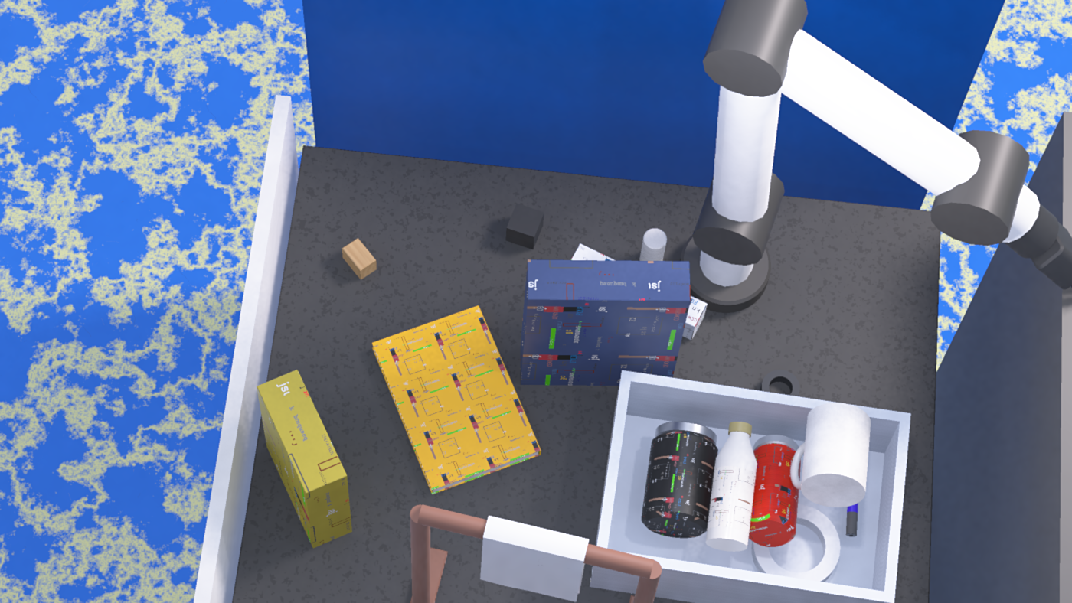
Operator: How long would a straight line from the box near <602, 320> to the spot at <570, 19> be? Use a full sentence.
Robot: The distance from the box near <602, 320> to the spot at <570, 19> is 0.45 m.
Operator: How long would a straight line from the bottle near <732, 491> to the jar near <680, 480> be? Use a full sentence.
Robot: The distance from the bottle near <732, 491> to the jar near <680, 480> is 0.08 m.
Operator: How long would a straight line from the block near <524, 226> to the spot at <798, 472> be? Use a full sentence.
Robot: The distance from the block near <524, 226> to the spot at <798, 472> is 0.51 m.
